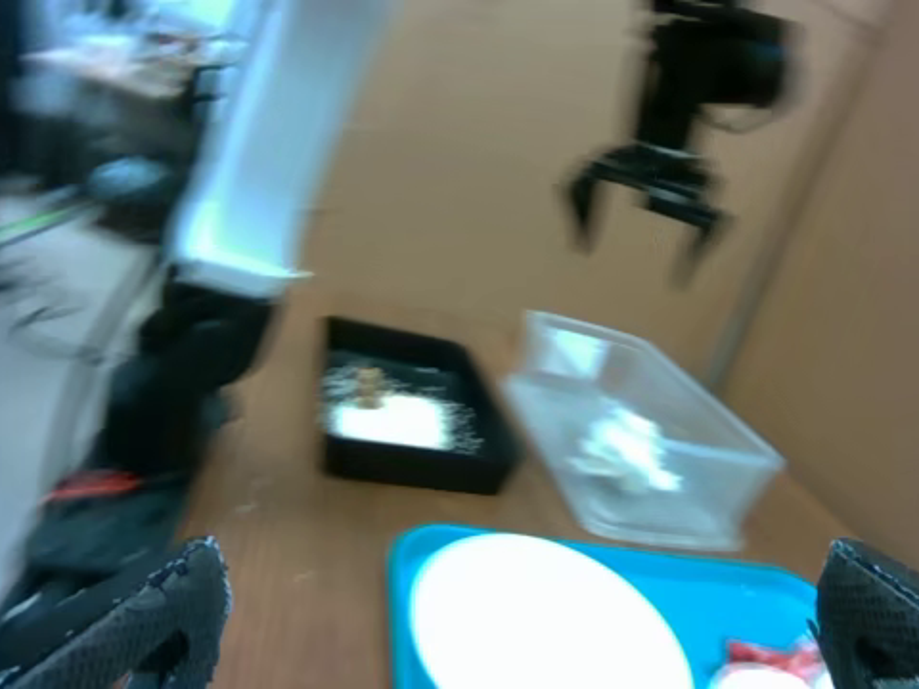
Distance of the plate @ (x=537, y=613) from the lens? 44.1 cm
Left or right of the gripper: the plate? right
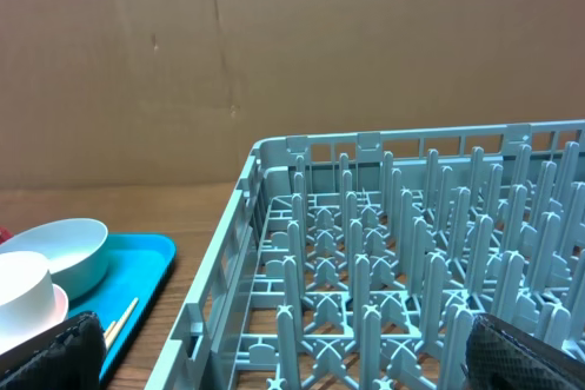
Distance of the dish rack @ (x=441, y=276) from the lens? 26.8 cm
Left or right of the gripper: the dish rack @ (x=441, y=276)? right
